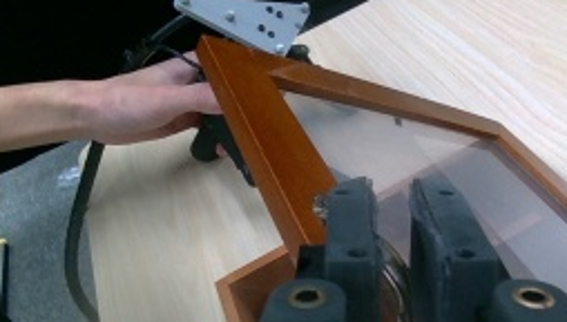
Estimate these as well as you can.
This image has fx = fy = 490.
| farther object (point <474, 135> | the small ornate metal latch at <400, 309>) | Point <474, 135> |
| farther object (point <264, 155> | point <409, 320>) | Point <264, 155> |
| farther object (point <391, 23> | point <88, 16>) | Point <88, 16> |
| farther object (point <30, 65> | point <277, 238>) | Point <30, 65> |
| d(point <409, 320>, point <88, 16>) | 36 inches |
